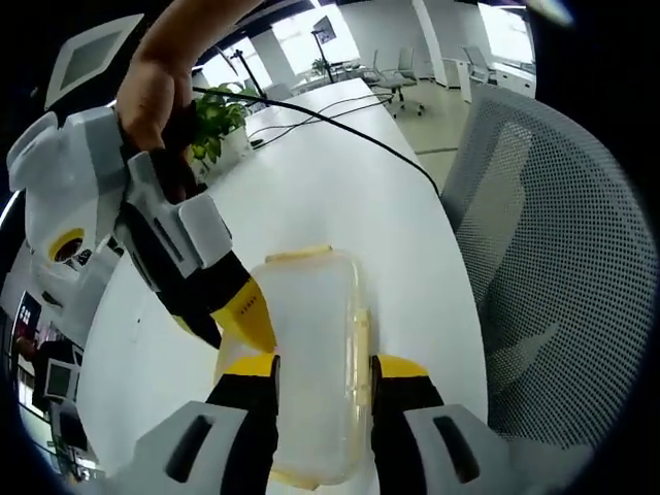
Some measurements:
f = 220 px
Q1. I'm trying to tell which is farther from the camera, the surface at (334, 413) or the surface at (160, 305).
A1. the surface at (160, 305)

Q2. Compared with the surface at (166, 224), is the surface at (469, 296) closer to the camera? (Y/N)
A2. N

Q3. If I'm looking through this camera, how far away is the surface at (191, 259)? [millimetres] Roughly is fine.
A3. 87mm

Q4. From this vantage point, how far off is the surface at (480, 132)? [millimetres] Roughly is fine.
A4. 168mm

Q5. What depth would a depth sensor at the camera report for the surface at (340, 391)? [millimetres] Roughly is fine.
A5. 172mm

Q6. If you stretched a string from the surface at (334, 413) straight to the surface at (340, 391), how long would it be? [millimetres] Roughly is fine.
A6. 22mm

